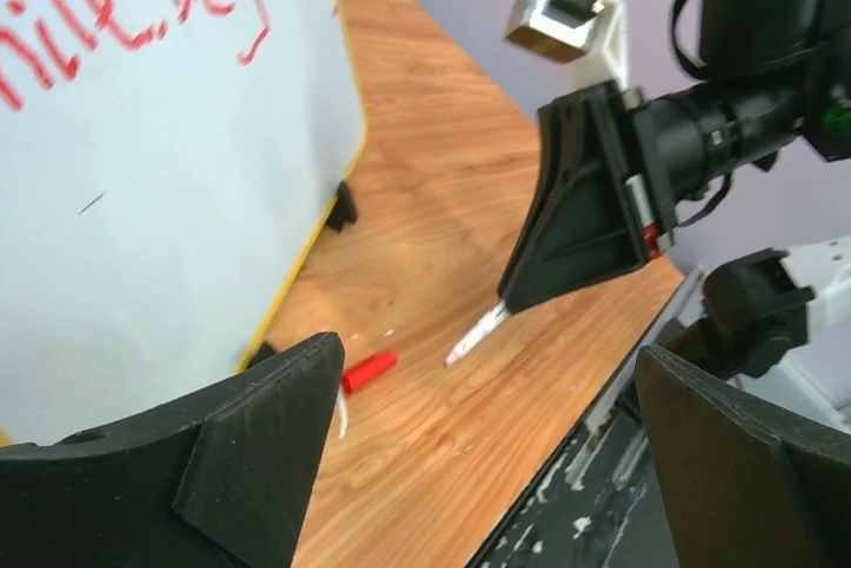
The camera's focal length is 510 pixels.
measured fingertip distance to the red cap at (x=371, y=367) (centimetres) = 18.3
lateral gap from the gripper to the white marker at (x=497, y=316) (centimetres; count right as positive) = 0.3
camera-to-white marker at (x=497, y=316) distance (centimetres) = 29.4
